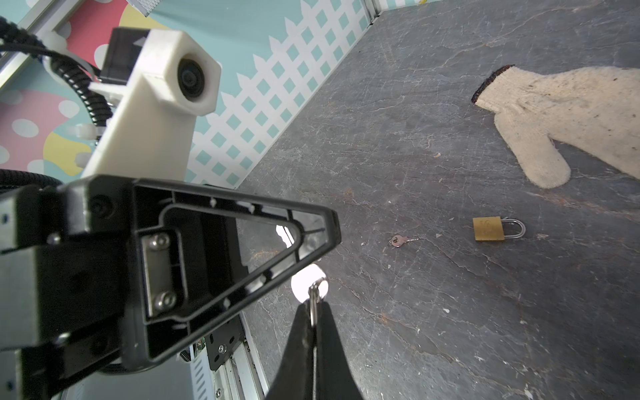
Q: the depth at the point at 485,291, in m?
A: I'd say 0.219 m.
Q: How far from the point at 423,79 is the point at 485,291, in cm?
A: Looks like 33.7 cm.
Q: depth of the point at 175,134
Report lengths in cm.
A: 12.4 cm, roughly.
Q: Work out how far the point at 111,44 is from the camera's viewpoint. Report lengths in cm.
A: 10.8 cm or so.
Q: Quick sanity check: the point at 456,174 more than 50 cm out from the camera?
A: nope
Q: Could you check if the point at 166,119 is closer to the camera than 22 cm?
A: yep
